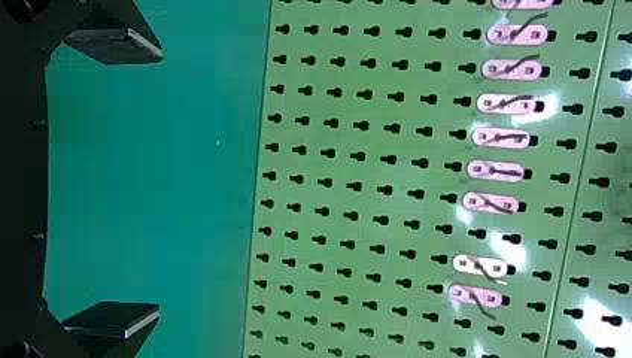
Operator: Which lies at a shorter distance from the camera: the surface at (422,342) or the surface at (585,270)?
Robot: That's the surface at (585,270).
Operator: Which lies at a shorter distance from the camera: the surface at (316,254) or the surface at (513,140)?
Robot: That's the surface at (513,140).
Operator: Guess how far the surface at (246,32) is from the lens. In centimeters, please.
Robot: About 49 centimetres from the camera.
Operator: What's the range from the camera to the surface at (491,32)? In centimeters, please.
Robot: The surface at (491,32) sits about 48 centimetres away.
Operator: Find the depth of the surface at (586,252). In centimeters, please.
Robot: Roughly 47 centimetres from the viewpoint.
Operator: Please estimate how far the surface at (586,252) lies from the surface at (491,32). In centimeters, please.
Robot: Looks like 36 centimetres.
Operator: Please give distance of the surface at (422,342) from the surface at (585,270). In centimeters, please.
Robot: It's about 27 centimetres.
